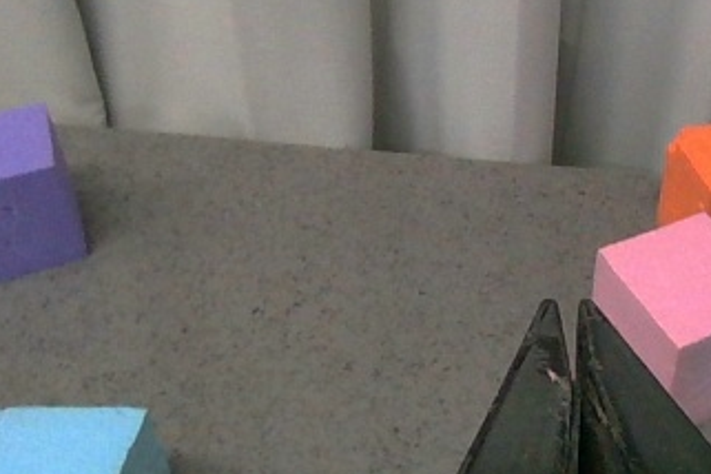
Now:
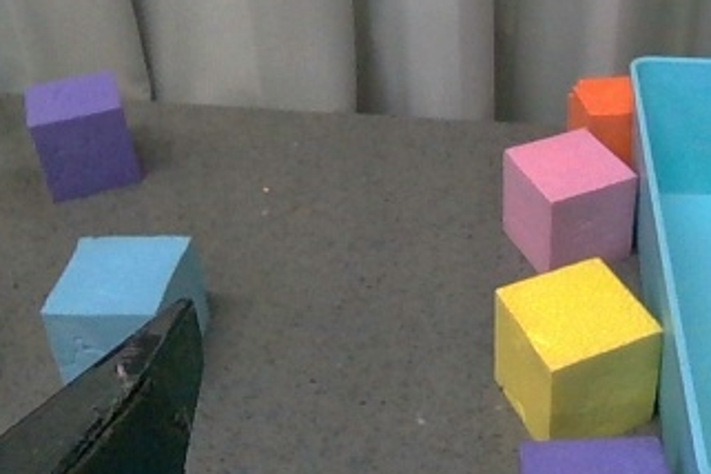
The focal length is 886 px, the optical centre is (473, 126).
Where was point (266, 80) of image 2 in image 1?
[256, 108]
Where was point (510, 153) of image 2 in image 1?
[606, 255]
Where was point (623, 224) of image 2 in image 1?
out of view
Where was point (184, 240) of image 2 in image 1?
[137, 413]
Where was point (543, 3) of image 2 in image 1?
[622, 12]
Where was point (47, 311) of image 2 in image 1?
out of view
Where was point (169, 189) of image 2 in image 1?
[125, 269]
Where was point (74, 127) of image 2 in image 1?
out of view
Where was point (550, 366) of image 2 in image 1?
out of view
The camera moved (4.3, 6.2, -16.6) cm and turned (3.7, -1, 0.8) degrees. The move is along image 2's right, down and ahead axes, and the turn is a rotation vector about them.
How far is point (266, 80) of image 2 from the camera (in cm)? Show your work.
Match in image 1: (256, 108)
Lens distortion: small
Corrected for the turn = (256, 108) rotated by (-3.7, 1, -0.8) degrees = (272, 168)
Parallax in y = 168 - 80 = 88 px
Pixels from centre = 168 - 126 = 42 px
Depth = (focal length · move down - pixels from centre · move ahead) / parallax = (886 · 6.2 - 42 · (-16.6)) / 88 = (5493.2 - (-697.2)) / 88 = 6190.4 / 88 = 70.3 cm
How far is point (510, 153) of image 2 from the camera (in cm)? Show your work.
Match in image 1: (606, 255)
Lens distortion: small
Corrected for the turn = (606, 255) rotated by (-3.7, 1, -0.8) degrees = (626, 312)
Parallax in y = 312 - 153 = 159 px
Pixels from centre = 312 - 126 = 186 px
Depth = (focal length · move down - pixels from centre · move ahead) / parallax = (886 · 6.2 - 186 · (-16.6)) / 159 = (5493.2 - (-3087.6)) / 159 = 8580.8 / 159 = 54.0 cm
